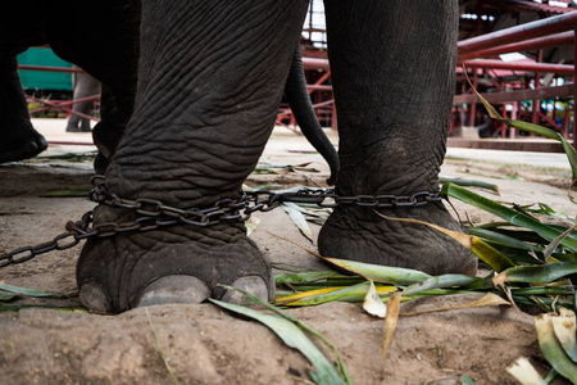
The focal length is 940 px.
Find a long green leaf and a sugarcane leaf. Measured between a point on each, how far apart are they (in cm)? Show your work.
Long green leaf: at (340, 295), depth ≈ 179.3 cm
Sugarcane leaf: at (466, 243), depth ≈ 179.0 cm
Offset across the image ≈ 25.9 cm
Depth offset = 179.3 - 179.0 = 0.3 cm
Straight-line distance = √(offset across the image² + depth offset²) = √(25.9² + 0.3²) = 25.9 cm
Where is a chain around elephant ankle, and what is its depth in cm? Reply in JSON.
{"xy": [254, 202], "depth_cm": 206.6}
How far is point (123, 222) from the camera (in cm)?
184.3
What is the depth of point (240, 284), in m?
1.799
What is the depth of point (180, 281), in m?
1.768
